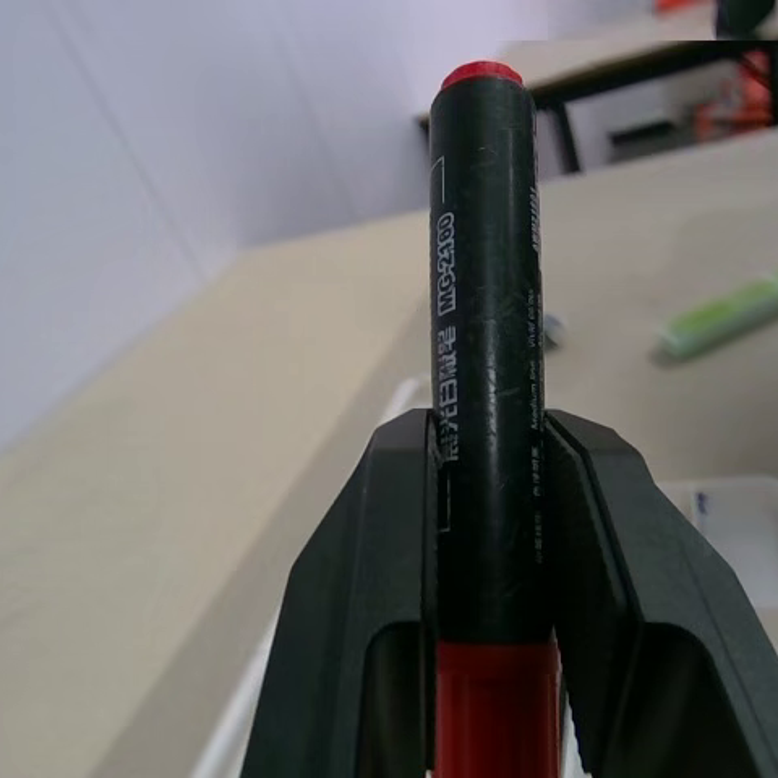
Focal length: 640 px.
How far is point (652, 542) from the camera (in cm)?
6.6
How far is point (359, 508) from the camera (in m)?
0.071
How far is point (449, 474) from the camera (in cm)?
8.9
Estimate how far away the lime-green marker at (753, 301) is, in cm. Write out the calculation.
Physical span ≈ 2.5 cm
Endpoints: (746, 285), (764, 323)
Span in the image = √((764 − 746)² + (323 − 285)²) = 42 px
Distance = focal length × physical span / span in the image = 640 × 2.5 / 42 = 38.1 cm
